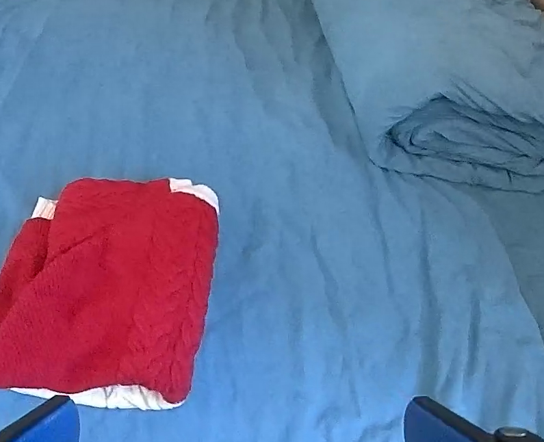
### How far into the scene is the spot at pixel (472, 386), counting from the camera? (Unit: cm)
59.2cm

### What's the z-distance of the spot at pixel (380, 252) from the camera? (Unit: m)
0.729m

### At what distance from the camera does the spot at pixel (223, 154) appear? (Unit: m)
0.854m

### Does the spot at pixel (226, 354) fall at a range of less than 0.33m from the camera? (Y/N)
N

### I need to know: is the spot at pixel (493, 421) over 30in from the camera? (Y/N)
N

